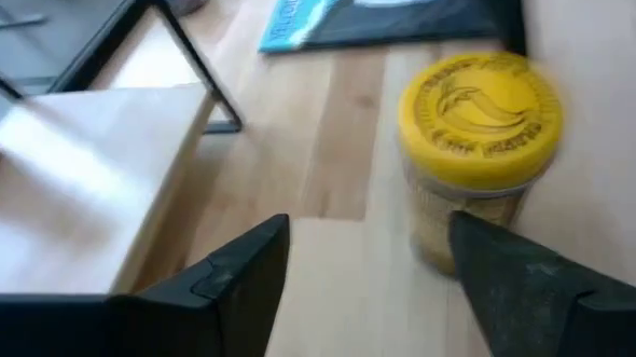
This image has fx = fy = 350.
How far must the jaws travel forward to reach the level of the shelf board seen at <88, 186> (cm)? about 10.6cm
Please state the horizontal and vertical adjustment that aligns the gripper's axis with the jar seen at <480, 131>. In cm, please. right by 3.1cm and up by 3.1cm
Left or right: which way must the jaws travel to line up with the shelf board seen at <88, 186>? left
